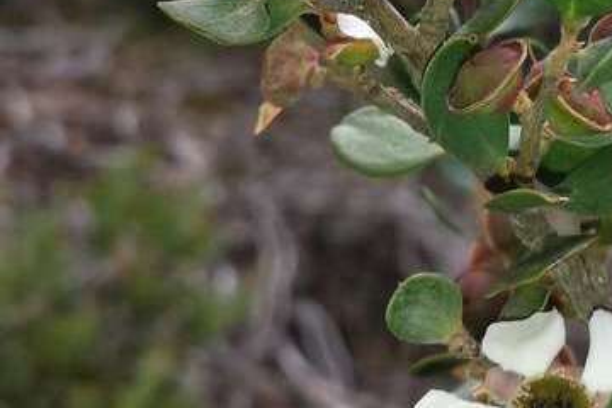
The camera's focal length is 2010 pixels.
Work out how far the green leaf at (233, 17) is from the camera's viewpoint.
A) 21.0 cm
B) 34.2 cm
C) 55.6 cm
A)
